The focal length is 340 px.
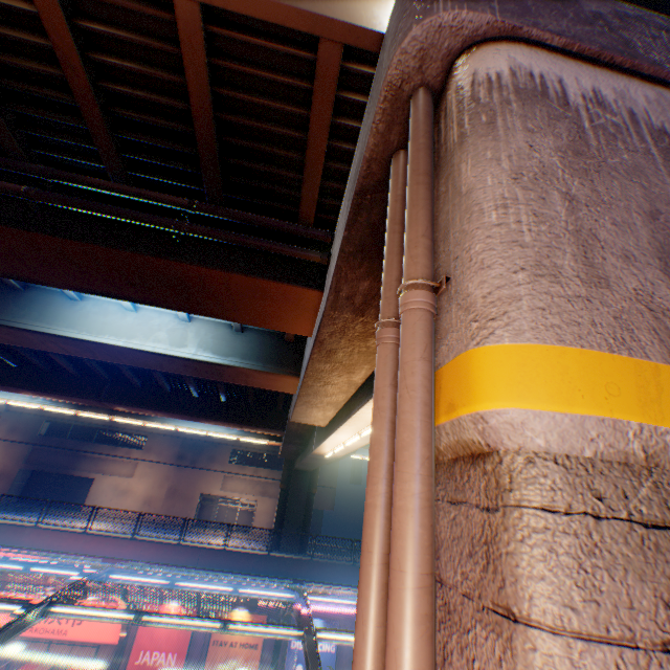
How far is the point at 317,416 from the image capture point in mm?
12297

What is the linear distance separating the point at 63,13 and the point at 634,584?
288 inches

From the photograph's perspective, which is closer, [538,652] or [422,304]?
[538,652]

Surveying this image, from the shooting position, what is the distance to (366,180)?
376cm

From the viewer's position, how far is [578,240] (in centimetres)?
188

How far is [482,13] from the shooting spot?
107 inches

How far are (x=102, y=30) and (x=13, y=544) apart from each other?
23.5 m

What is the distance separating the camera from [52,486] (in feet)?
121

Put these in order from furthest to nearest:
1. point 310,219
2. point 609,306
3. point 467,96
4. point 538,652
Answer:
point 310,219
point 467,96
point 609,306
point 538,652

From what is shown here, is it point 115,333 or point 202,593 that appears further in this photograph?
point 202,593

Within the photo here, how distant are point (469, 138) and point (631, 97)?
162 centimetres

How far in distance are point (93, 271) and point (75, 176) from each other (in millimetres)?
1761

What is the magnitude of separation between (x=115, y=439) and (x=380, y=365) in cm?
4647

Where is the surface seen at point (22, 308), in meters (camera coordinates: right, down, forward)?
(-9.87, -0.84, 10.58)

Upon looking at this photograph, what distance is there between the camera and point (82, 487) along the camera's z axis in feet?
123

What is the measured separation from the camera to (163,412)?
20891 mm

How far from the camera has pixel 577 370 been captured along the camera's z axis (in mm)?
1525

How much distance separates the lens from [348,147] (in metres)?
5.50

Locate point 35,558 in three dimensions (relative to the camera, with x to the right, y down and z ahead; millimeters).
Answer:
(-12464, 9289, 13922)

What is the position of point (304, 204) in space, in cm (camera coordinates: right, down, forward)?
(-57, -242, 622)

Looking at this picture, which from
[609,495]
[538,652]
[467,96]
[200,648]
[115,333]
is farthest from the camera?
[200,648]

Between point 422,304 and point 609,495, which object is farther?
point 422,304

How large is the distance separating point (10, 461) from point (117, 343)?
3940cm
